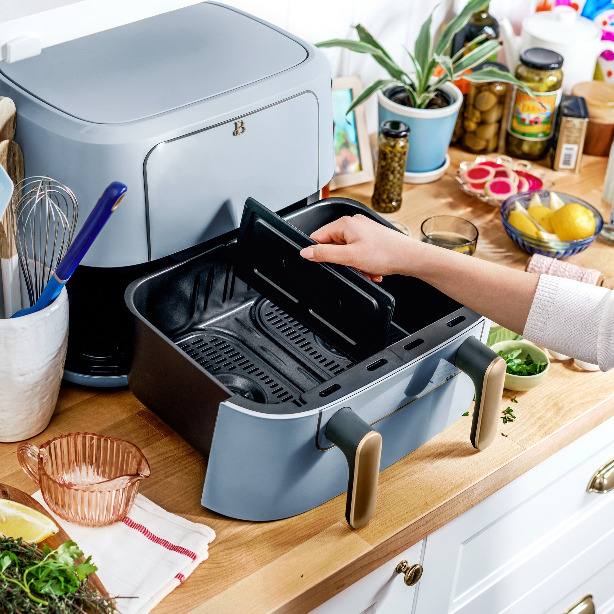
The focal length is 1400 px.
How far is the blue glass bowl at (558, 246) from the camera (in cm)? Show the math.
Endpoints: (500, 211), (602, 229)
Physical size ≈ 15.1 cm
Apparent size = √((602 - 500)² + (229 - 211)²) = 104 px
Depth = focal length × physical size / apparent size = 1400 × 15.1 / 104 = 203.3 cm
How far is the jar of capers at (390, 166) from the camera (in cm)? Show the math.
Endpoints: (396, 120), (385, 212)
Physical size ≈ 13.9 cm
Apparent size = √((396 - 385)² + (212 - 120)²) = 93 px
Depth = focal length × physical size / apparent size = 1400 × 13.9 / 93 = 209.2 cm
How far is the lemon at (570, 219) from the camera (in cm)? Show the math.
Endpoints: (551, 222), (596, 222)
Physical size ≈ 6.5 cm
Apparent size = 596 - 551 = 45 px
Depth = focal length × physical size / apparent size = 1400 × 6.5 / 45 = 202.2 cm
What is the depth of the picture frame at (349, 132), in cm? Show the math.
Endpoints: (352, 75), (352, 185)
Physical size ≈ 16.9 cm
Apparent size = 185 - 75 = 110 px
Depth = focal length × physical size / apparent size = 1400 × 16.9 / 110 = 215.1 cm
